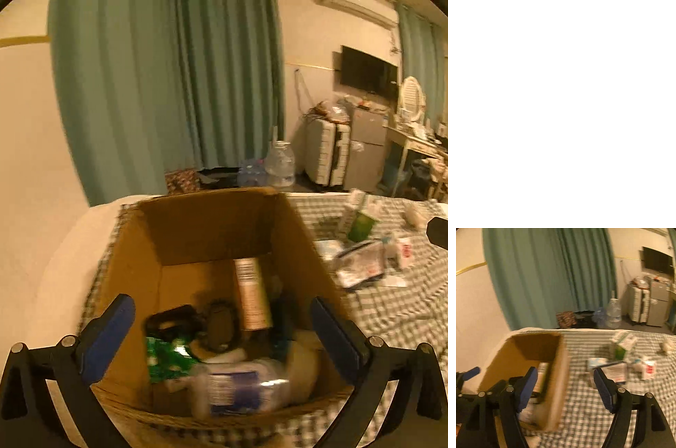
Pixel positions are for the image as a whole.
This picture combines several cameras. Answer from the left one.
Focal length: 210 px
Prompt: At what distance from the camera does the spot at (334, 131) appear, in inches?
Response: 55.4 inches.

Prompt: How far away from the viewer does the cardboard box located at (216, 227) sit, in inches?
Response: 13.2 inches from the camera.

Prompt: Is the spot at (174, 381) nearer the camera than the spot at (332, 107), or is it the reverse?
Response: The spot at (174, 381) is closest.

Prompt: What's the length of the vector from the spot at (334, 131) to the spot at (174, 381), in inches?
Response: I get 70.5 inches.

Prompt: distance camera the spot at (220, 355)
[inches]
Response: 9.6 inches or so.

Prompt: What's the distance to the spot at (117, 240) from the camera position, in inches?
Response: Approximately 9.3 inches.

Prompt: Between the spot at (172, 159) and the spot at (241, 143), which is nearer the lens?
Response: It looks like the spot at (172, 159) is nearer.

Prompt: Please determine how far apart the spot at (332, 107) and the cardboard box located at (216, 227) are. [inches]
Response: 68.4 inches or so.

